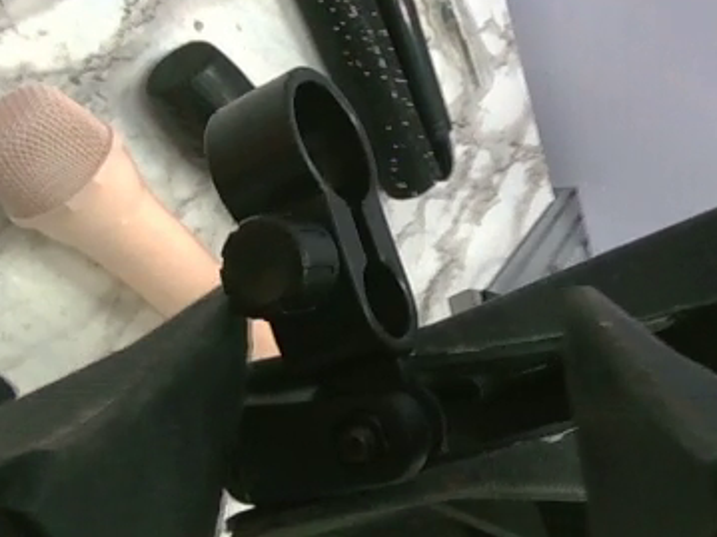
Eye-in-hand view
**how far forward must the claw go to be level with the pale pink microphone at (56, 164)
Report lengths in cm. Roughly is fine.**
10

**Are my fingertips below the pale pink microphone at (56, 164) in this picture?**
yes

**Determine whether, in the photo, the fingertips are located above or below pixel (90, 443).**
above

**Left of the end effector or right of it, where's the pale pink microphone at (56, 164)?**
left

